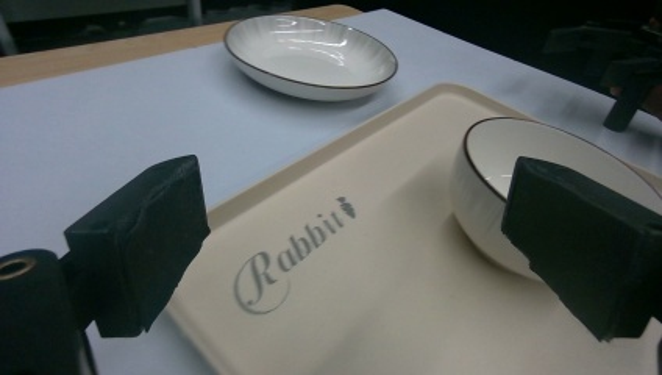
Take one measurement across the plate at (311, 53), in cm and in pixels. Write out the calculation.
Physical size: about 17.1 cm
Opposite edges: (225, 45), (395, 72)
Size in the image = sqrt((395 - 225)^2 + (72 - 45)^2) = 172 px
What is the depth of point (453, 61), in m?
0.487
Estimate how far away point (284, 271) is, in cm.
19.0
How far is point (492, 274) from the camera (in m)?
0.213
